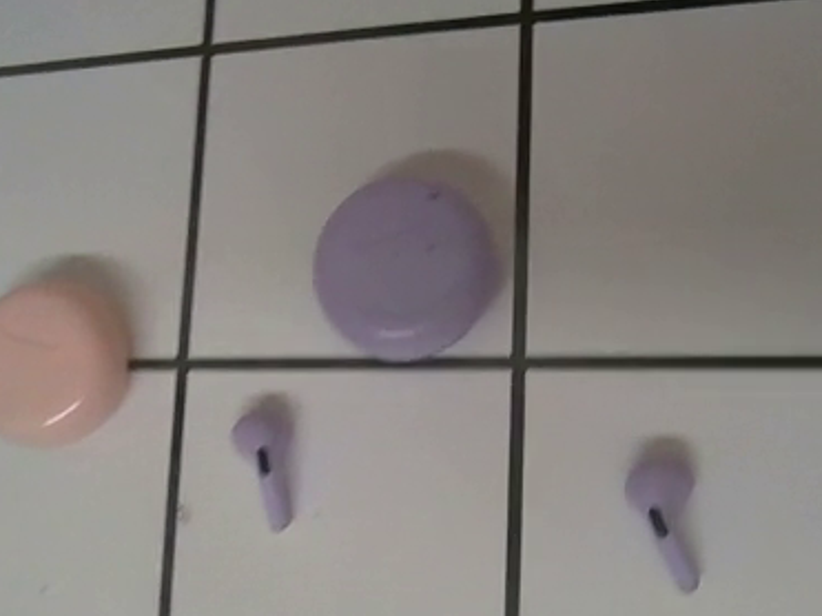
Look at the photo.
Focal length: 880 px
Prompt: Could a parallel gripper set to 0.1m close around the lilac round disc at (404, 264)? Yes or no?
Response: yes

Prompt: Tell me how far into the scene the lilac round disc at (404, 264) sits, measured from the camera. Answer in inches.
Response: 9in

